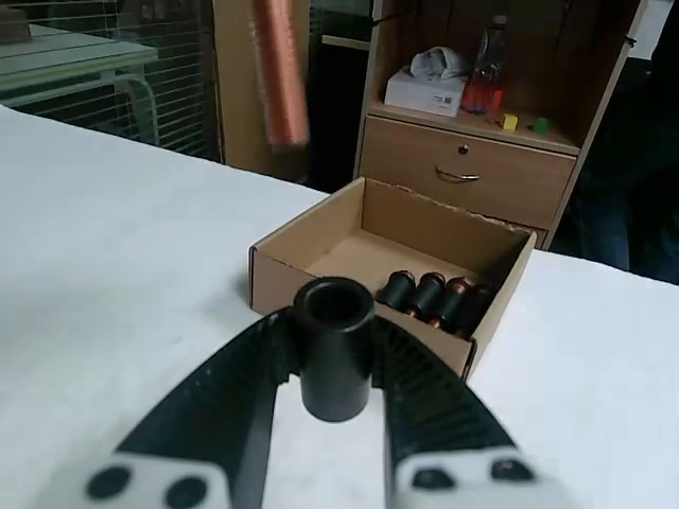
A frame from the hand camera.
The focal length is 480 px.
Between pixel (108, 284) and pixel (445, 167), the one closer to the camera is pixel (108, 284).
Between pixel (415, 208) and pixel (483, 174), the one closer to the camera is pixel (415, 208).
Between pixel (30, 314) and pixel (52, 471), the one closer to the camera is pixel (52, 471).
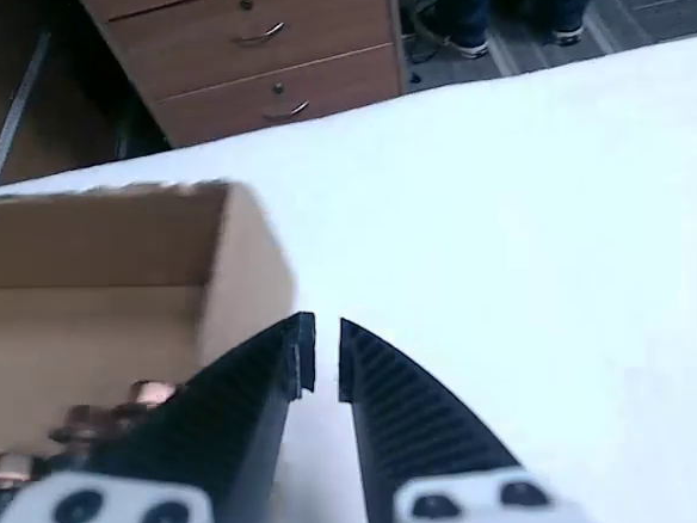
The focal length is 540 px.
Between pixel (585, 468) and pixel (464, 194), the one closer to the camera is pixel (585, 468).
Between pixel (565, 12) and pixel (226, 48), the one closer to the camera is pixel (226, 48).
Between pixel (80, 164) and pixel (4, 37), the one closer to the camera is pixel (4, 37).
